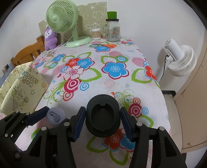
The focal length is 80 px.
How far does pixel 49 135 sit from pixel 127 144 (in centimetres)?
12.1

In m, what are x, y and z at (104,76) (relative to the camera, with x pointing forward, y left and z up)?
(0.217, -0.005, 0.033)

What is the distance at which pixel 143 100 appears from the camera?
0.160 m

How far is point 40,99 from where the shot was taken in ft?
0.593

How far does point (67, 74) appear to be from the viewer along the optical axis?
9.32 inches

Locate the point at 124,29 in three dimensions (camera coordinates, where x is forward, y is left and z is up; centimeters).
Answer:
(43.6, -15.4, 42.3)

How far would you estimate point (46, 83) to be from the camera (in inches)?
7.91

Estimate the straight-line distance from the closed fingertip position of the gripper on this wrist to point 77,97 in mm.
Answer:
79

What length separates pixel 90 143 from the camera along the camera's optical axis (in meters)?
0.115

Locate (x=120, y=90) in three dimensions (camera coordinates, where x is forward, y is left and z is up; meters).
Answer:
(0.183, -0.040, -0.005)

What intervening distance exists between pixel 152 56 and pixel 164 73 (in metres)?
0.321

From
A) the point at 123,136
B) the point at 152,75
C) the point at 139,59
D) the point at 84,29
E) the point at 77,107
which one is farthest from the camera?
the point at 84,29

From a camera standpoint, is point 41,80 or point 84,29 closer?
point 41,80

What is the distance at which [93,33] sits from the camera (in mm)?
422

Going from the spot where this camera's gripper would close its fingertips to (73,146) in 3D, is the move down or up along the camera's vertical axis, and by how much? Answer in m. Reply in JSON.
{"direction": "down", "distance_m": 0.070}

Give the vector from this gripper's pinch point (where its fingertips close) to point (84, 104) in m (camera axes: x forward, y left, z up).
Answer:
(0.037, 0.040, 0.003)

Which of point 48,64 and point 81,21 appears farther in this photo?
point 81,21

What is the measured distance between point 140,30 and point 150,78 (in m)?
0.466

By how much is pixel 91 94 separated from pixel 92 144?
0.109 meters

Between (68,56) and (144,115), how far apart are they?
14.73 inches

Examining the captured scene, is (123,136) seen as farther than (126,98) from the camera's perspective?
No

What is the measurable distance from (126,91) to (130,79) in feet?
0.143

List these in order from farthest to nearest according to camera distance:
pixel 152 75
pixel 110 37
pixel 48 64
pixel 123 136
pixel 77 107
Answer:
1. pixel 110 37
2. pixel 48 64
3. pixel 152 75
4. pixel 77 107
5. pixel 123 136

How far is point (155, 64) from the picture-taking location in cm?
61.4

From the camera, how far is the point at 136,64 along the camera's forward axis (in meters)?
0.247

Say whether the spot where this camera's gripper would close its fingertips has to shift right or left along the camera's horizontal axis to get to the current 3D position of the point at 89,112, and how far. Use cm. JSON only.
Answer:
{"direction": "left", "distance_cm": 2.2}

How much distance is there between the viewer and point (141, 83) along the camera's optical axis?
0.629 ft
